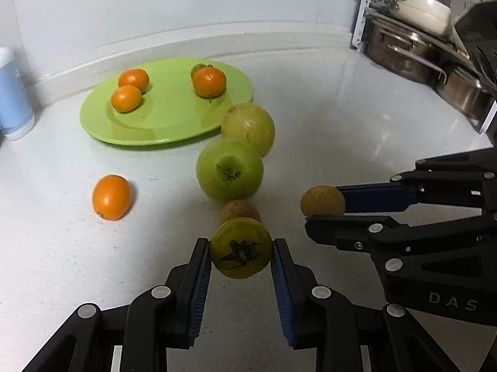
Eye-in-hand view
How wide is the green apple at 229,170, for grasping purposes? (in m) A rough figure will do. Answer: 0.05
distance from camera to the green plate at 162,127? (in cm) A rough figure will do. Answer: 26
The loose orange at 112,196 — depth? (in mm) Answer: 169
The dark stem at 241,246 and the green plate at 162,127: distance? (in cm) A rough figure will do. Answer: 19
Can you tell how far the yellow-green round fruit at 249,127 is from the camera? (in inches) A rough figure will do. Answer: 8
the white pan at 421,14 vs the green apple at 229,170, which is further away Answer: white pan
